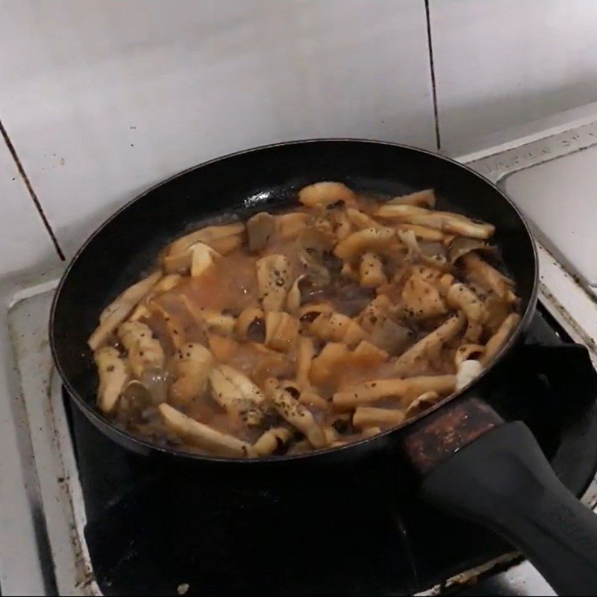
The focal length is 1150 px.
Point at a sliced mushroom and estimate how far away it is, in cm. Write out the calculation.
Position in the image: (393, 390)
Endpoints: (332, 399), (454, 381)
Apparent size = sqrt((454 - 332)^2 + (399 - 381)^2) = 123 px
Actual size: about 6.4 cm
Depth = focal length * actual size / apparent size = 1150 * 6.4 / 123 = 59.8 cm
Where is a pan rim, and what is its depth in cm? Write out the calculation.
Position in the image: (328, 451)
Endpoints: (60, 372), (537, 260)
Apparent size = sqrt((537 - 60)^2 + (372 - 260)^2) = 490 px
Actual size: about 24.6 cm
Depth = focal length * actual size / apparent size = 1150 * 24.6 / 490 = 57.7 cm
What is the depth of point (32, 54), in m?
0.651
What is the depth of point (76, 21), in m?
0.650
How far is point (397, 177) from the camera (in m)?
0.739
